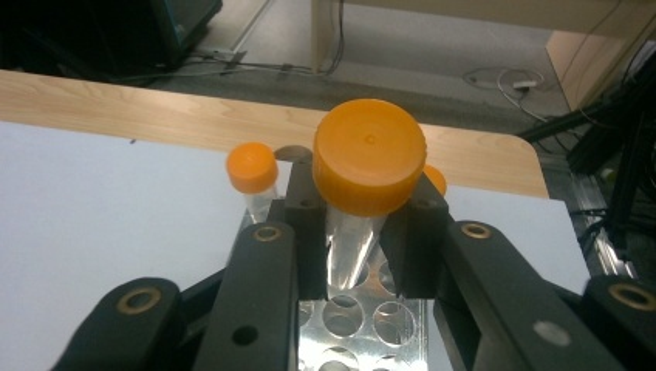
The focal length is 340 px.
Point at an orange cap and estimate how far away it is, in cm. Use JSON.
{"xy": [251, 166], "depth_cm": 13.8}
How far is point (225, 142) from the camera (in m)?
0.354
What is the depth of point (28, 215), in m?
0.269
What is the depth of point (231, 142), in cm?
35.4
